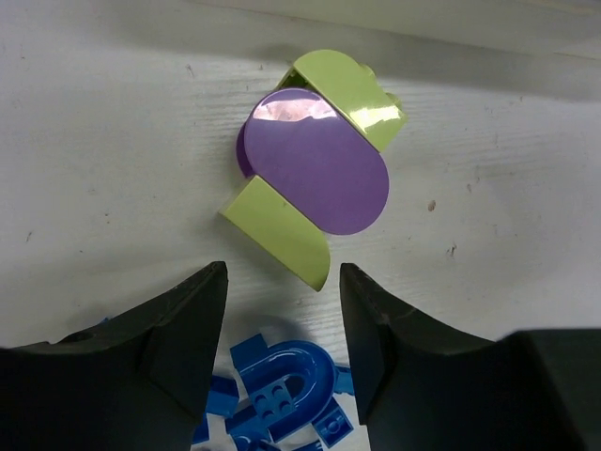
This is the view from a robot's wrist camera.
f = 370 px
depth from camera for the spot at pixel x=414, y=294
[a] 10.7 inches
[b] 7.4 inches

[b]

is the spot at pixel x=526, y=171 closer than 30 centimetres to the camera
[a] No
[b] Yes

[b]

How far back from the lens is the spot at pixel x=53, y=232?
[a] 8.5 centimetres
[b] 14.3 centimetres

[b]

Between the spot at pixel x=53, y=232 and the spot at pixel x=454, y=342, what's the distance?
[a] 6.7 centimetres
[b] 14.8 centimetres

[b]

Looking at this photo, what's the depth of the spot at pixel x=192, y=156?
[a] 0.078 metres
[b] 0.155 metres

[b]

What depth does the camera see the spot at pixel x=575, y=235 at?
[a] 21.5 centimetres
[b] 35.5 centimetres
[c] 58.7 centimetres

[a]

